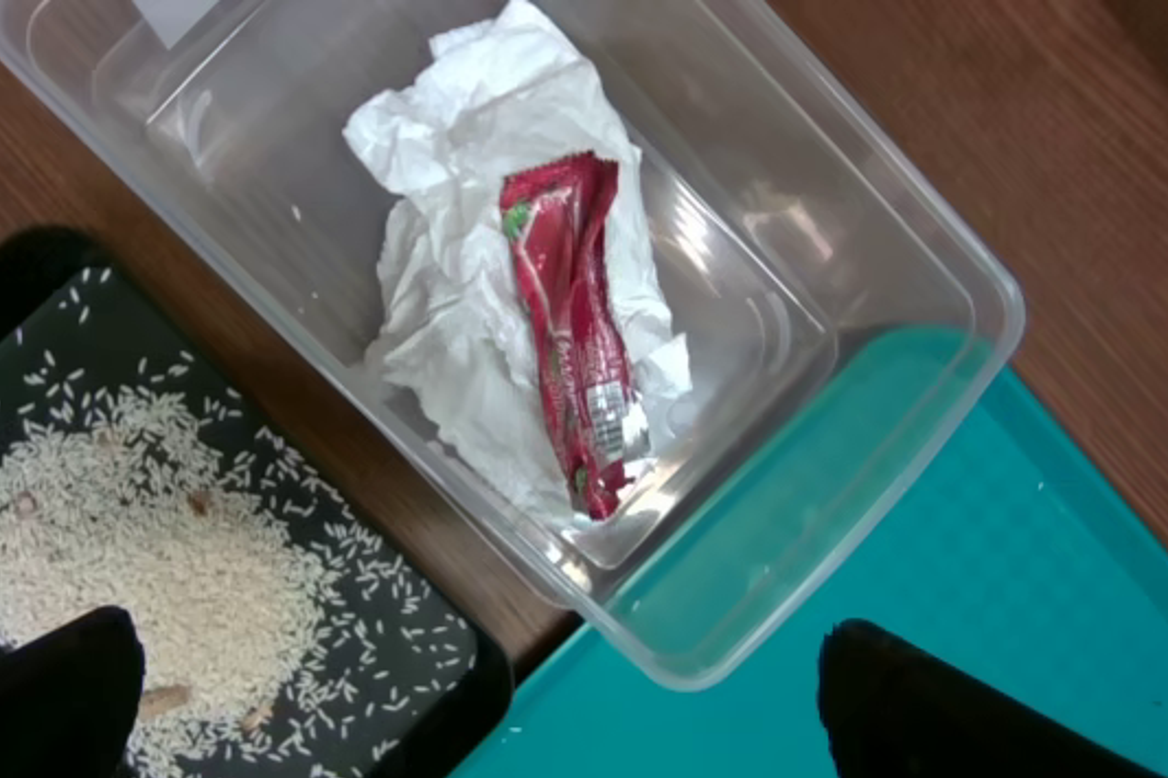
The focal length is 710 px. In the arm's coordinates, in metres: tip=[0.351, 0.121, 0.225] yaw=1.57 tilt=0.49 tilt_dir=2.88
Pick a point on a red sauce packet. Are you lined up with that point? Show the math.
Red sauce packet: at (557, 196)
Going straight down, the gripper lands at: (414, 477)
Error right in the image ≈ 0.052 m
Error up in the image ≈ 0.113 m
Image right, in the arm's axes = (cos(yaw), sin(yaw)) = (cos(1.57), sin(1.57)) = (0.001, 1.000)
Image up, in the arm's axes = (-sin(yaw), cos(yaw)) = (-1.000, 0.001)
Move = error right · image right + error up · image up = 0.052 · (0.001, 1.000) + 0.113 · (-1.000, 0.001) = (-0.113, 0.052) m
New position = tip + move = (0.351, 0.121) + (-0.113, 0.052) = (0.238, 0.173) m
Length of the move = √((-0.113)² + 0.052²) = 0.124 m
Lined up (within 0.02 m)? 0.124 ≥ 0.02, so no
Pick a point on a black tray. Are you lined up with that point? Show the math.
Black tray: at (12, 316)
Going straight down, the gripper lands at: (414, 477)
Error right in the image ≈ -0.170 m
Error up in the image ≈ 0.068 m
Image right, in the arm's axes = (cos(yaw), sin(yaw)) = (cos(1.57), sin(1.57)) = (0.001, 1.000)
Image up, in the arm's axes = (-sin(yaw), cos(yaw)) = (-1.000, 0.001)
Move = error right · image right + error up · image up = -0.170 · (0.001, 1.000) + 0.068 · (-1.000, 0.001) = (-0.068, -0.170) m
New position = tip + move = (0.351, 0.121) + (-0.068, -0.170) = (0.283, -0.049) m
Length of the move = √((-0.068)² + (-0.170)²) = 0.183 m
Lined up (within 0.02 m)? 0.183 ≥ 0.02, so no
